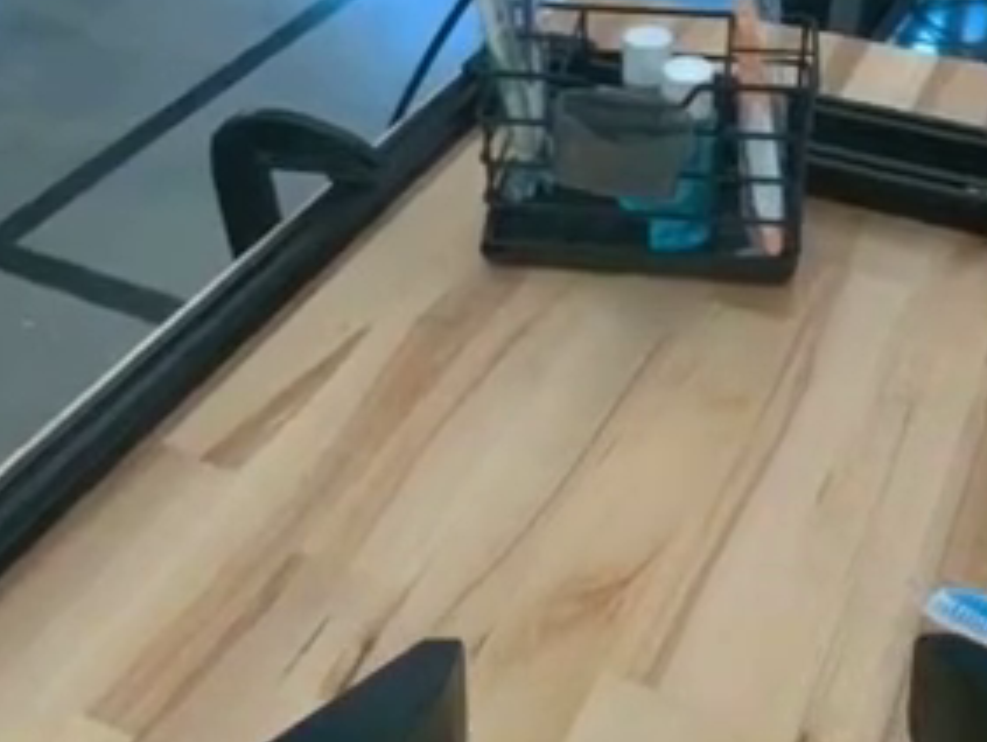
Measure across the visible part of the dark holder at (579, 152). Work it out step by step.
Physical size ≈ 15.4 cm
Edge pixels: (480, 128), (808, 152)
Size in pixels = √((808 - 480)² + (152 - 128)²) = 329 px
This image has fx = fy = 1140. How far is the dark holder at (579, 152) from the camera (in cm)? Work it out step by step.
Distance = focal length × physical size / size in pixels = 1140 × 15.4 / 329 = 53.4 cm
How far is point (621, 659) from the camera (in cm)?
40.2
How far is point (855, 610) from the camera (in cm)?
41.6
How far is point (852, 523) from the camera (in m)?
0.45
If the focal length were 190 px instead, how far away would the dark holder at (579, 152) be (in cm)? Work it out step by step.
Distance = focal length × physical size / size in pixels = 190 × 15.4 / 329 = 8.9 cm
